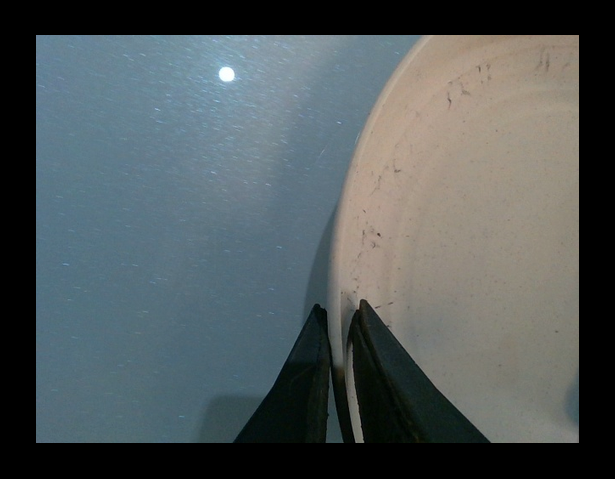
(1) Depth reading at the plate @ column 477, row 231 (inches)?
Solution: ~4.6 inches
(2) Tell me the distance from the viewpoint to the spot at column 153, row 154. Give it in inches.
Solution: ~4.4 inches
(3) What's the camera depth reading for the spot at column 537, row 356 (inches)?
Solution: ~4.7 inches
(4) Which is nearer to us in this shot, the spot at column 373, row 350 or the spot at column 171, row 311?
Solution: the spot at column 373, row 350
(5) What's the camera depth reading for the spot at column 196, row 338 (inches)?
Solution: ~4.3 inches
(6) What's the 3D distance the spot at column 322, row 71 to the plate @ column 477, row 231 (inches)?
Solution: ~3.1 inches
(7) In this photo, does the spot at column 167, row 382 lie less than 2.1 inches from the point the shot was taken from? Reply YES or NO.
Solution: NO
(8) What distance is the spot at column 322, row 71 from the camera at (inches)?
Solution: ~4.8 inches
